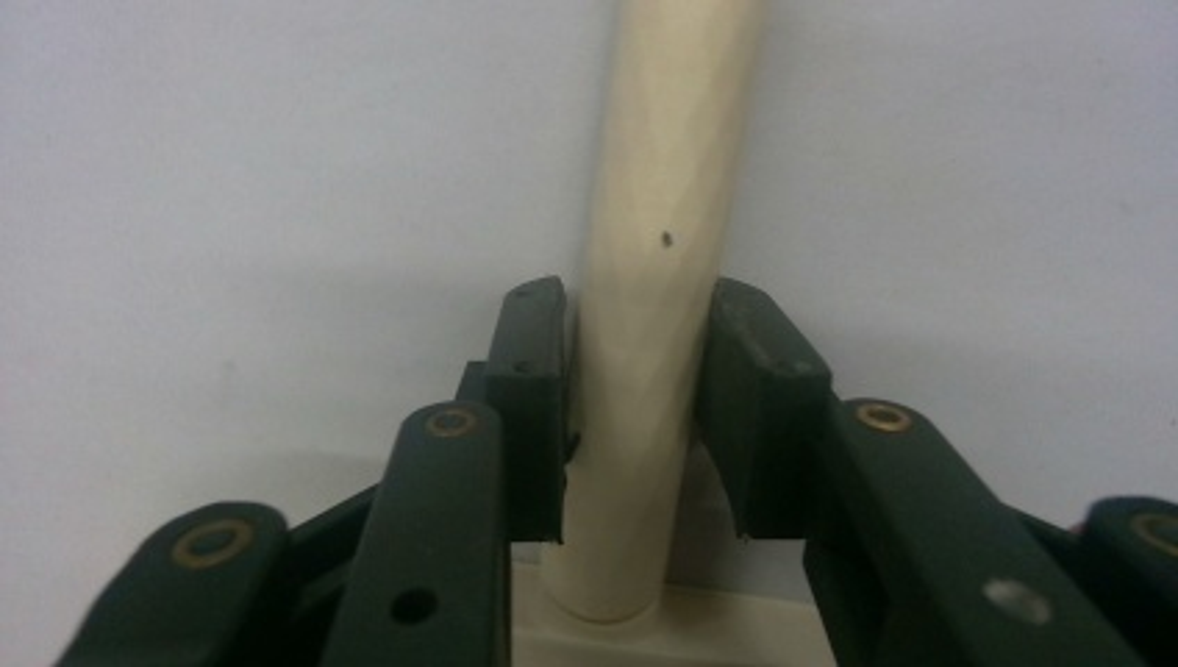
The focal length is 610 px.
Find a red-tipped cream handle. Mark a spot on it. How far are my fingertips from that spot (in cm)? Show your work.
Where the fingertips would meet: at (635, 368), depth ~ 11.2 cm
Red-tipped cream handle: at (662, 279), depth ~ 8.5 cm
Ahead = object depth - fingertip depth = 8.5 - 11.2 = -2.7 cm
Right of the fingertips ~ 0.2 cm
Down from the fingertips ~ -1.4 cm
Straight-line distance = sqrt(ahead**2 + right**2 + down**2) = sqrt((-2.7)**2 + 0.2**2 + (-1.4)**2) = 3.0 cm
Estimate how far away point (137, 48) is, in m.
0.11
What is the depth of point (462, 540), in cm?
5.4
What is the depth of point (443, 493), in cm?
6.0
